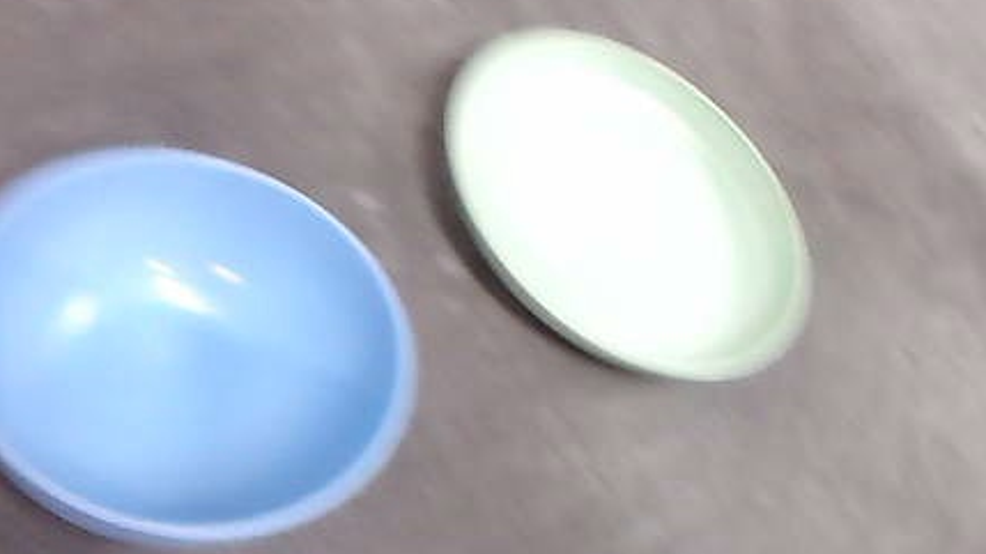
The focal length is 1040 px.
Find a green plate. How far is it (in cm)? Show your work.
Location: (621, 203)
Opposite edges: (473, 57), (774, 358)
Size in the image = √((774 − 473)² + (358 − 57)²) = 426 px
Physical size ≈ 20.1 cm
Depth = focal length × physical size / size in the image = 1040 × 20.1 / 426 = 49.1 cm
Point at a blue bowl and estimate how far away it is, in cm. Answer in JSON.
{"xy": [175, 348], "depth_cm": 36.6}
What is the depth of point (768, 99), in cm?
64.5
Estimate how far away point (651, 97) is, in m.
0.560
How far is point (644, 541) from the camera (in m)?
0.435
